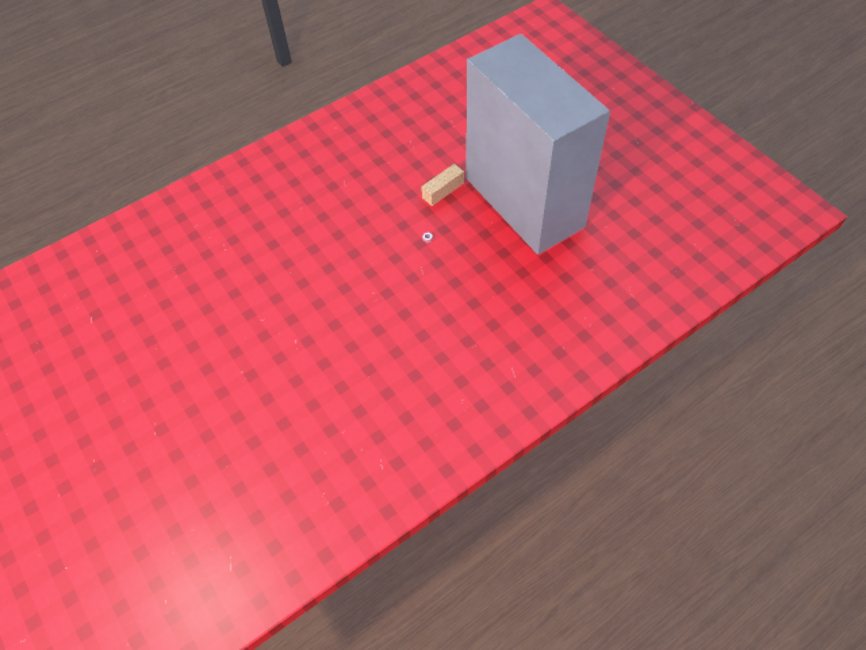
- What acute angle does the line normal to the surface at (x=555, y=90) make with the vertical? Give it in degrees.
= 0
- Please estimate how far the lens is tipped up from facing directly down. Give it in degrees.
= 32
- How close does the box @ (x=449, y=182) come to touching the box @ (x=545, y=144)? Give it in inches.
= 0.3
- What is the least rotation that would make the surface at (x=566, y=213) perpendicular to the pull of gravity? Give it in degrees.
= 90
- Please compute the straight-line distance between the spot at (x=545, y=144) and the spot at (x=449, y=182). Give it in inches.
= 9.9
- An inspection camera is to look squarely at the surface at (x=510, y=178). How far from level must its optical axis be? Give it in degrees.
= 0
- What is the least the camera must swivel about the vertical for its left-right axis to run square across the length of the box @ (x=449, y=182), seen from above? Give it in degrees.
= 51
